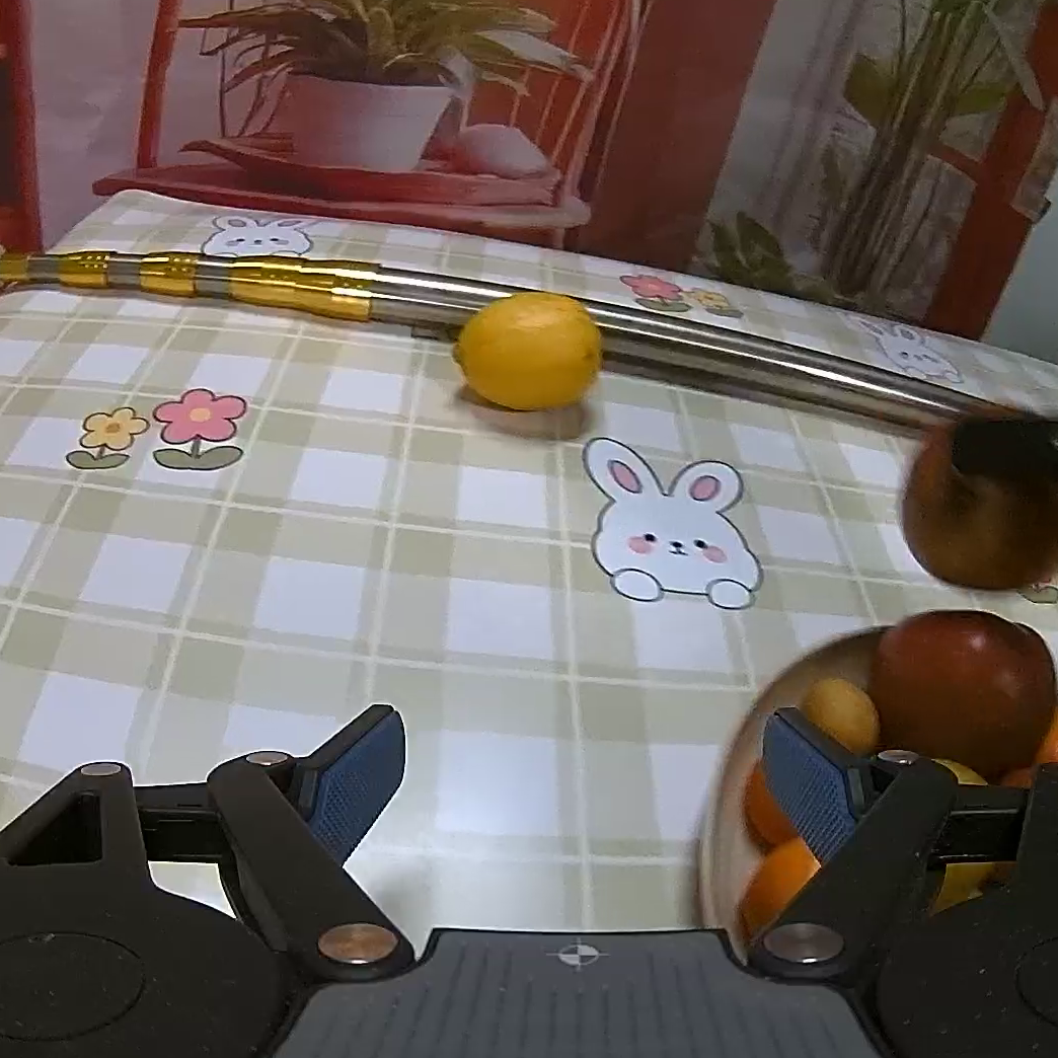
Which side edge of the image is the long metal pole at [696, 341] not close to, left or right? Left.
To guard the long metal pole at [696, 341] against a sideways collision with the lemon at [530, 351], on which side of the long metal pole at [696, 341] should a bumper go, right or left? Left.
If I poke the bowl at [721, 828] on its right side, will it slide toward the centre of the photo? Yes.
